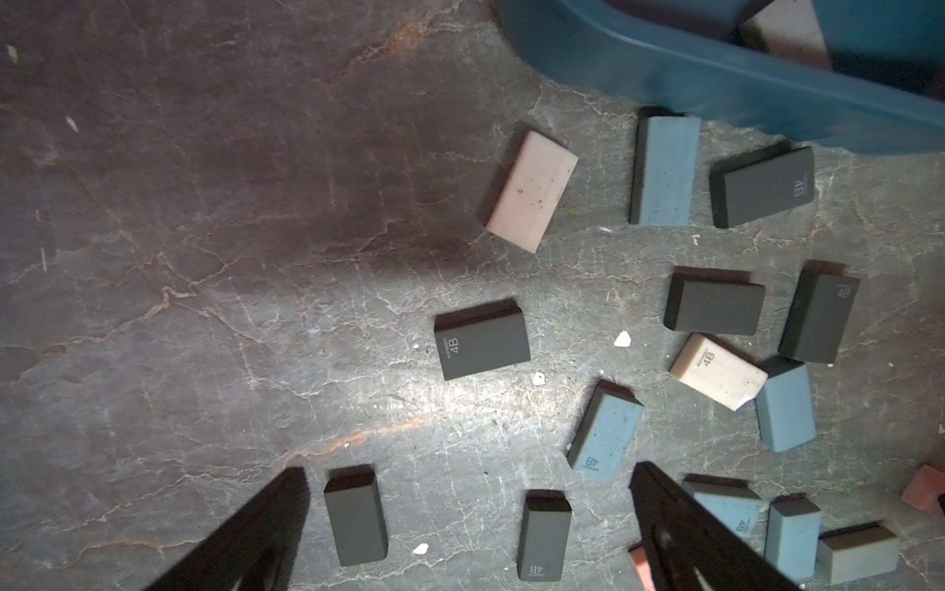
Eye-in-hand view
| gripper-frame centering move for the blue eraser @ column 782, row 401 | Right: 17 centimeters, then down: 4 centimeters |
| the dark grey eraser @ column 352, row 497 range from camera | 17 centimeters |
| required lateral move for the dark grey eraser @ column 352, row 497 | Left |
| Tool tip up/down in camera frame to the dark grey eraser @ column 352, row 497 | Down |
